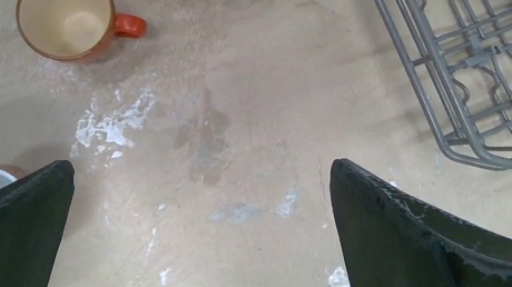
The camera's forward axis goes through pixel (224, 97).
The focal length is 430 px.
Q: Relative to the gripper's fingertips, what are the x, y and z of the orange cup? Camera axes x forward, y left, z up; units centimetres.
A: (19.4, 11.5, 8.5)
